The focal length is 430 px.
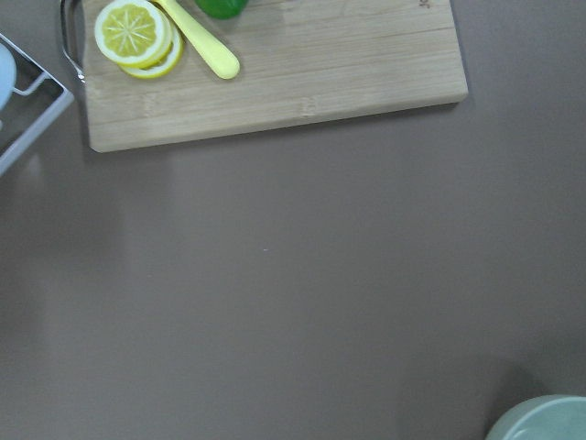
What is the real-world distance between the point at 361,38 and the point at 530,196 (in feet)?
0.68

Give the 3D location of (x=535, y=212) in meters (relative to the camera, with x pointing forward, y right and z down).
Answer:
(0.383, 0.218, -0.009)

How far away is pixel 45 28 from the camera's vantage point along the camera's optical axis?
384mm

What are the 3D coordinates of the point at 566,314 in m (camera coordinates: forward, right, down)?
(0.374, 0.240, 0.081)

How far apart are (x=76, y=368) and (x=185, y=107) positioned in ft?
0.77

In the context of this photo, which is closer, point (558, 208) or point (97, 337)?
point (97, 337)

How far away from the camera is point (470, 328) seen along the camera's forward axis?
369mm

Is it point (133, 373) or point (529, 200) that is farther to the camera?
point (529, 200)

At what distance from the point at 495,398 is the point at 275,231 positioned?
0.24 meters

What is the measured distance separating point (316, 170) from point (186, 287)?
15.1 centimetres

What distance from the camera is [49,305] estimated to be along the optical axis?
0.36m

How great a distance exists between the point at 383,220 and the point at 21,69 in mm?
346

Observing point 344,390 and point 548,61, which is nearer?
point 344,390

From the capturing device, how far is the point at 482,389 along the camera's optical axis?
0.36 meters

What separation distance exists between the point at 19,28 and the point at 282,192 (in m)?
0.28

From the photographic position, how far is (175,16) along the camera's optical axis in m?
0.37

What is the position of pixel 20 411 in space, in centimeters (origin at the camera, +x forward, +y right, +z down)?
(34.6, -22.3, 15.4)

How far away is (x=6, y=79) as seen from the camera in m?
0.29

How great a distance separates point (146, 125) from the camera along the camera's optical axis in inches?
14.29

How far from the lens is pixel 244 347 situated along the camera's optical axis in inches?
14.13

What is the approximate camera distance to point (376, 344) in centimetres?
36.4
